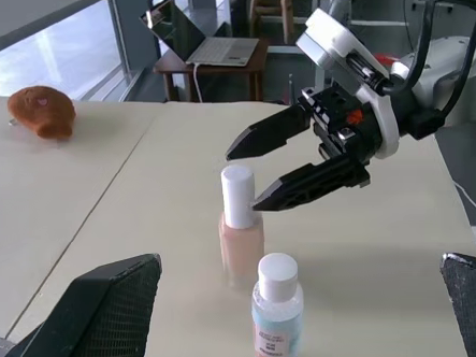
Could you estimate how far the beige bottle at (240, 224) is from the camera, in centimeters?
31.8 cm
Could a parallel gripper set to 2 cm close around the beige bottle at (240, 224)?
nope
